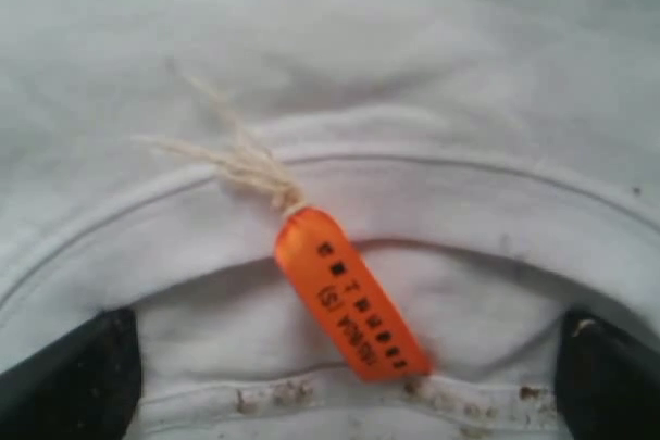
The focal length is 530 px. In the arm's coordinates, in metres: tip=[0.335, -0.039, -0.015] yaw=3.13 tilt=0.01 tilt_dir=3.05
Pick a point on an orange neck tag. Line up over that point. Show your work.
Orange neck tag: at (348, 299)
Spot straight below the gripper: (353, 351)
Gap right in the image ≈ -0.002 m
Gap up in the image ≈ 0.021 m
Image right, in the arm's axes = (cos(yaw), sin(yaw)) = (cos(3.13), sin(3.13)) = (-1.000, 0.012)
Image up, in the arm's axes = (-sin(yaw), cos(yaw)) = (-0.012, -1.000)
Move = gap right · image right + gap up · image up = -0.002 · (-1.000, 0.012) + 0.021 · (-0.012, -1.000) = (0.002, -0.021) m
Goal = tip + move = (0.335, -0.039) + (0.002, -0.021) = (0.337, -0.060) m
Distance to move = √(0.002² + (-0.021)²) = 0.021 m
Lined up already (within 0.02 m)? 0.021 ≥ 0.02, so no
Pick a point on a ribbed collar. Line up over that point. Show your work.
Ribbed collar: at (435, 195)
Spot straight below the gripper: (353, 351)
Gap right in the image ≈ 0.016 m
Gap up in the image ≈ 0.037 m
Image right, in the arm's axes = (cos(yaw), sin(yaw)) = (cos(3.13), sin(3.13)) = (-1.000, 0.012)
Image up, in the arm's axes = (-sin(yaw), cos(yaw)) = (-0.012, -1.000)
Move = gap right · image right + gap up · image up = 0.016 · (-1.000, 0.012) + 0.037 · (-0.012, -1.000) = (-0.016, -0.037) m
Goal = tip + move = (0.335, -0.039) + (-0.016, -0.037) = (0.319, -0.076) m
Distance to move = √((-0.016)² + (-0.037)²) = 0.040 m
Lined up already (within 0.02 m)? 0.040 ≥ 0.02, so no
